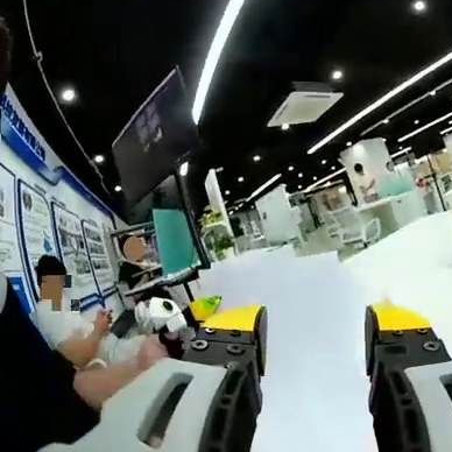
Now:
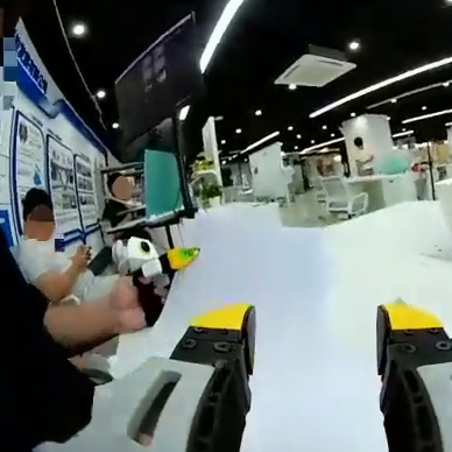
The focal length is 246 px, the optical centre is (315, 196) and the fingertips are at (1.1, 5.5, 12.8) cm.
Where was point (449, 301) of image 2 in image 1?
out of view
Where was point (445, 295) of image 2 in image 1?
out of view
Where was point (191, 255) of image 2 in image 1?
[213, 304]
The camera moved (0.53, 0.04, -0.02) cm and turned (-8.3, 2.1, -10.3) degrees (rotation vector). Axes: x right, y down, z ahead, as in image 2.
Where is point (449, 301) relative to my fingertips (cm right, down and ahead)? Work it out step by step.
Same point in image 1: out of view, so can't triangulate
Depth ≈ 28.4 cm
Right of the camera ≈ 18.6 cm
Down from the camera ≈ 14.7 cm
Offset = (right, down, depth) - fingertips = (18.6, 14.7, 28.4) - (1.1, 5.5, 12.8) = (17.5, 9.2, 15.6) cm
Between the fingers? no
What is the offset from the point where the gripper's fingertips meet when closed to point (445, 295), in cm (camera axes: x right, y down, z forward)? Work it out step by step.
Same point in image 1: out of view, so can't triangulate
Depth ≈ 30.2 cm
Right of the camera ≈ 19.0 cm
Down from the camera ≈ 14.5 cm
Offset = (right, down, depth) - fingertips = (19.0, 14.5, 30.2) - (1.1, 5.5, 12.8) = (17.9, 9.0, 17.4) cm
Between the fingers? no
